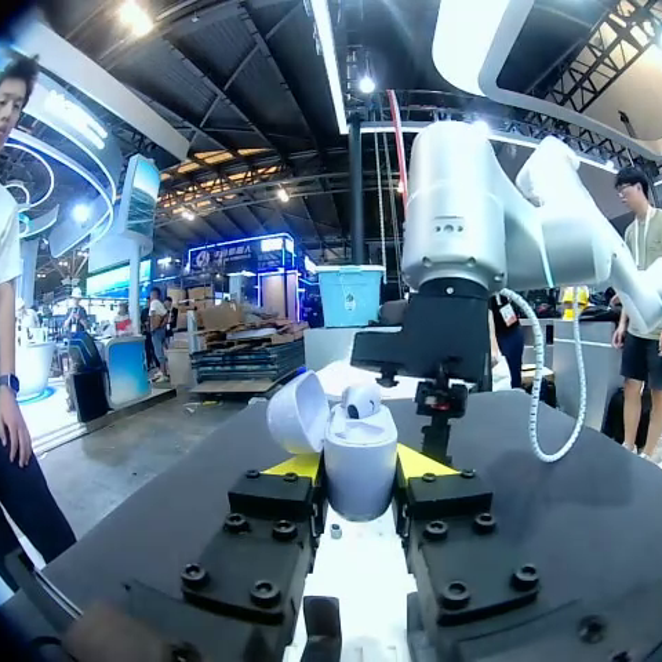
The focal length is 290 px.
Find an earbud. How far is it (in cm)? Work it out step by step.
Location: (360, 399)
Edge pixels: (342, 401), (379, 401)
Apparent size = 379 - 342 = 37 px
Physical size ~ 1.3 cm
Distance from the camera = focal length * physical size / apparent size = 290 * 1.3 / 37 = 10.2 cm
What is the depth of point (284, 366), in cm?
307.0
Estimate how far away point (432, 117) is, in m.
2.65
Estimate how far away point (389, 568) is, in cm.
17.0
